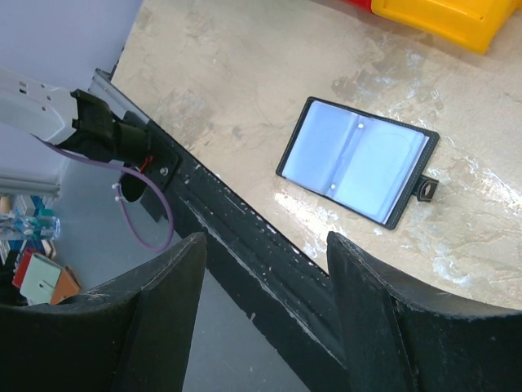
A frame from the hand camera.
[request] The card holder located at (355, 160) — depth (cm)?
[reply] From the lens, the card holder located at (355, 160) is about 34.4 cm away.
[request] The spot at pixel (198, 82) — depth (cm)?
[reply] From the lens, the spot at pixel (198, 82) is about 51.7 cm away.
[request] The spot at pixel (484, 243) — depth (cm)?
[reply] From the lens, the spot at pixel (484, 243) is about 27.6 cm away.
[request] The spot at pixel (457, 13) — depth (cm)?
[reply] From the lens, the spot at pixel (457, 13) is about 26.5 cm away.
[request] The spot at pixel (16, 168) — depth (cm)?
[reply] From the lens, the spot at pixel (16, 168) is about 71.4 cm away.
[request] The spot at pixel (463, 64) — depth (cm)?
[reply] From the lens, the spot at pixel (463, 64) is about 29.8 cm away.
